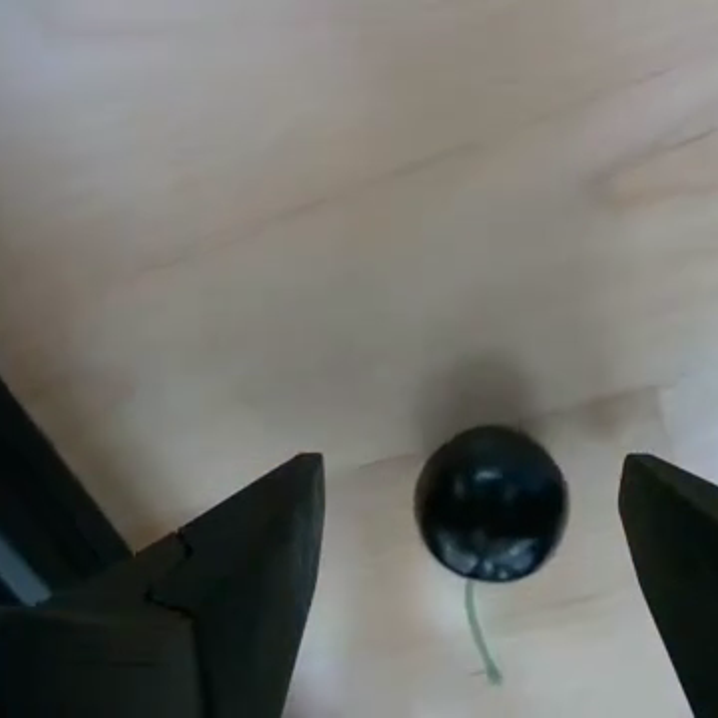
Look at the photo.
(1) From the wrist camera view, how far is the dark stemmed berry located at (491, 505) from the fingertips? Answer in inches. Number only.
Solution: 0.3
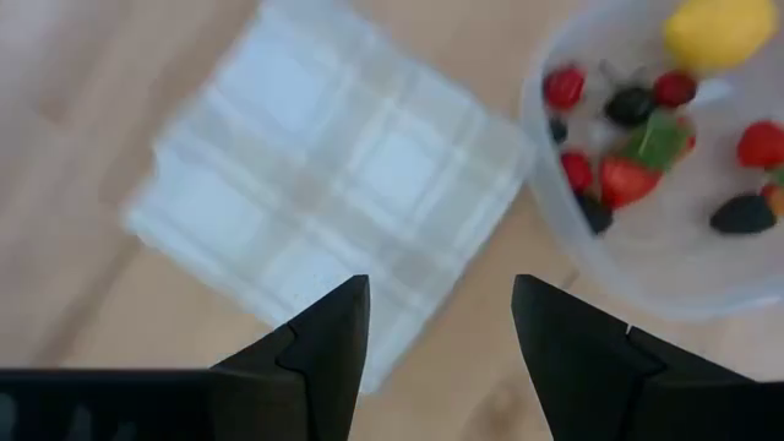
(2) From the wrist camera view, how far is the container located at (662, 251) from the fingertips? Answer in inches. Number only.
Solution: 8.1
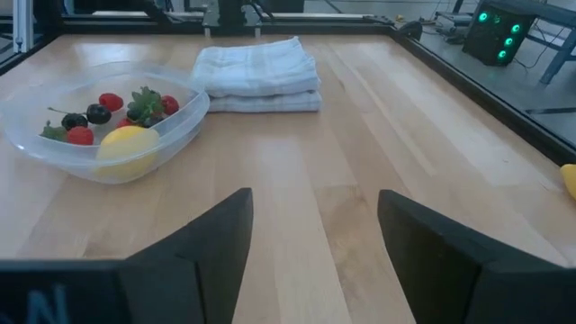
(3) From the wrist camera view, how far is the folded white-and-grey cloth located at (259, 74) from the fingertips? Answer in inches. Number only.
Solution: 12.0
